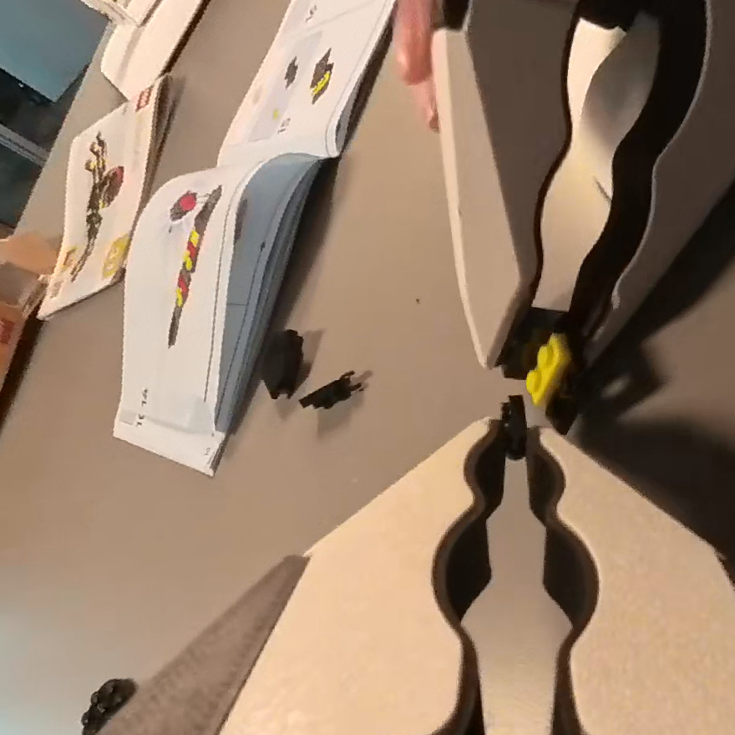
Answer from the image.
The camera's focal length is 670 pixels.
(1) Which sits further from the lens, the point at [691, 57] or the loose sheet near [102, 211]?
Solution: loose sheet near [102, 211]
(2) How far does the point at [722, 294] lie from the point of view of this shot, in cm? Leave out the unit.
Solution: 13.9
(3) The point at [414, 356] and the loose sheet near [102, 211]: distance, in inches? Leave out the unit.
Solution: 13.0
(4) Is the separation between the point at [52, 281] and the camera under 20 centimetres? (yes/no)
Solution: no
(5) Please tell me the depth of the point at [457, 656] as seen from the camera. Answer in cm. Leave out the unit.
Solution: 7.5
